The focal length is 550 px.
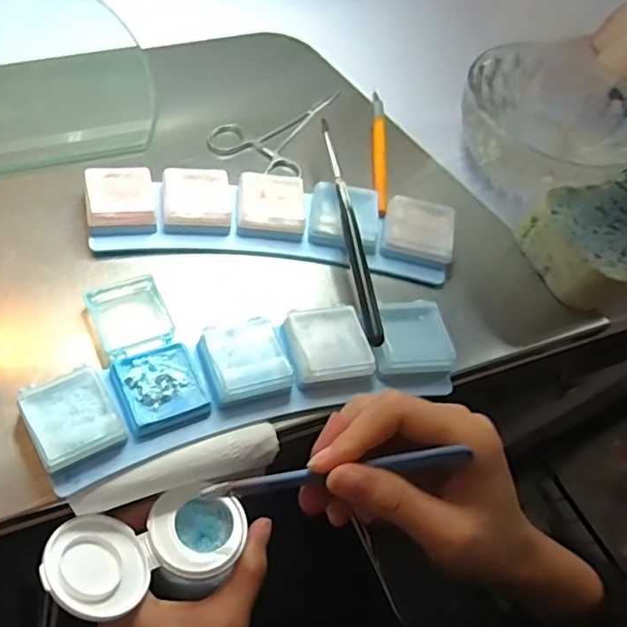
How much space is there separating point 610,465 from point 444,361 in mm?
680

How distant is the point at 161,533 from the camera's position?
0.257 metres

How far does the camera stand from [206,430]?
271mm

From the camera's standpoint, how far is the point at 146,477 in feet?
0.820

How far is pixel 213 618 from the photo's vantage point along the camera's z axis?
24.9cm

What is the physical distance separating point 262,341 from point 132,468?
94mm

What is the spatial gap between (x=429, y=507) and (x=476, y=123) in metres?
0.268

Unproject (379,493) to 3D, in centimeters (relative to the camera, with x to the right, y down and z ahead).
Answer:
(2.4, 7.5, 22.8)

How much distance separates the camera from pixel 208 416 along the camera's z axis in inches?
10.76

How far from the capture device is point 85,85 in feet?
1.284

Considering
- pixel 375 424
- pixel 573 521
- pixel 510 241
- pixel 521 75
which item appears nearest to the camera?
pixel 375 424

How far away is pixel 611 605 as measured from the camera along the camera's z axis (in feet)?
0.963

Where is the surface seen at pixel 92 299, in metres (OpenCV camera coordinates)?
(-0.125, -0.007, 0.288)

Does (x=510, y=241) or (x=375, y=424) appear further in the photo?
(x=510, y=241)

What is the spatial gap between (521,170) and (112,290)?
279 mm

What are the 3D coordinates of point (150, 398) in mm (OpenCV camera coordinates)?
(-82, 43, 257)

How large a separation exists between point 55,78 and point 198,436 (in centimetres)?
29.6

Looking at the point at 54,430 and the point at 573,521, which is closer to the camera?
the point at 54,430

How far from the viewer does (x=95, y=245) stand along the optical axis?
31.2 cm

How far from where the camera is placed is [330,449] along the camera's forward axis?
9.12 inches

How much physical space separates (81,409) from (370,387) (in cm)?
15.5

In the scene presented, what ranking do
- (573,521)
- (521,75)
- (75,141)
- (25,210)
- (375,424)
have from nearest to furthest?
(375,424) → (25,210) → (75,141) → (521,75) → (573,521)

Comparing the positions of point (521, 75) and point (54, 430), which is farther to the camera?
point (521, 75)
